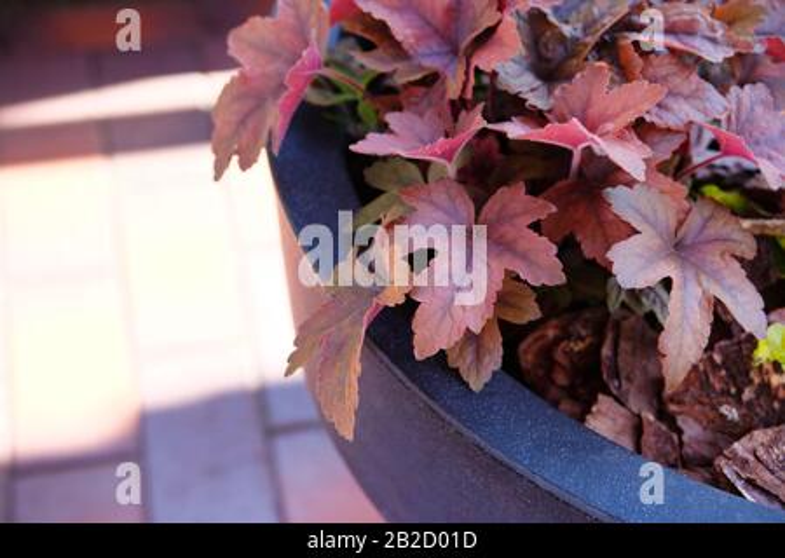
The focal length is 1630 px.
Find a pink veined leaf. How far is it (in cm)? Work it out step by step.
Pixel: (688, 269)
Edge pixels: (642, 185), (705, 346)
Size in the image = sqrt((705 - 642)^2 + (346 - 185)^2) = 173 px
Physical size: about 7.2 cm
Distance = focal length * physical size / size in the image = 1630 * 7.2 / 173 = 67.8 cm
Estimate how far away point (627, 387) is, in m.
0.75
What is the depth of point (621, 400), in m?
0.75
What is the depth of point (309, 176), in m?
0.77
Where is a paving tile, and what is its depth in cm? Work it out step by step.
Pixel: (180, 260)
Edge pixels: (159, 154), (194, 342)
Size in the image = sqrt((194 - 159)^2 + (342 - 154)^2) = 191 px
Physical size: about 13.9 cm
Distance = focal length * physical size / size in the image = 1630 * 13.9 / 191 = 118.6 cm
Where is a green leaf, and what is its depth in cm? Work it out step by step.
Pixel: (639, 300)
Edge pixels: (607, 293), (667, 306)
Size in the image = sqrt((667 - 607)^2 + (306 - 293)^2) = 61 px
Physical size: about 2.8 cm
Distance = focal length * physical size / size in the image = 1630 * 2.8 / 61 = 74.8 cm
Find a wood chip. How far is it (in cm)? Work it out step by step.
Pixel: (632, 365)
Edge pixels: (623, 318), (642, 414)
Size in the image = sqrt((642 - 623)^2 + (414 - 318)^2) = 98 px
Physical size: about 4.5 cm
Distance = focal length * physical size / size in the image = 1630 * 4.5 / 98 = 74.8 cm
